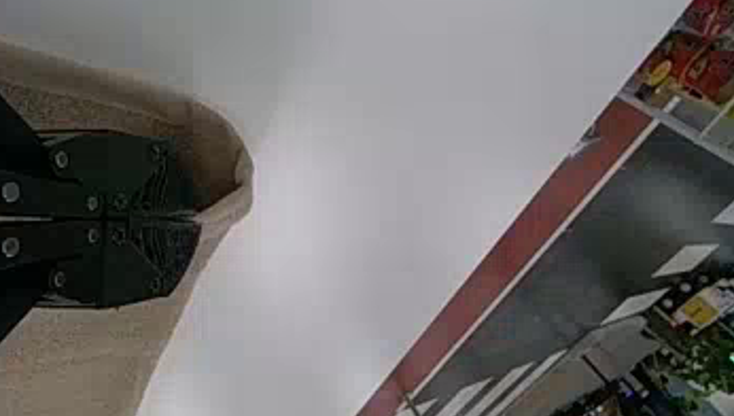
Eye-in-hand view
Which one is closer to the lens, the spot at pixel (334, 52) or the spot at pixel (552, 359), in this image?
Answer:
The spot at pixel (334, 52)
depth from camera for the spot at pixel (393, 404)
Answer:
3.74 meters
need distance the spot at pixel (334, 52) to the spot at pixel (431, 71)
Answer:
0.08 meters
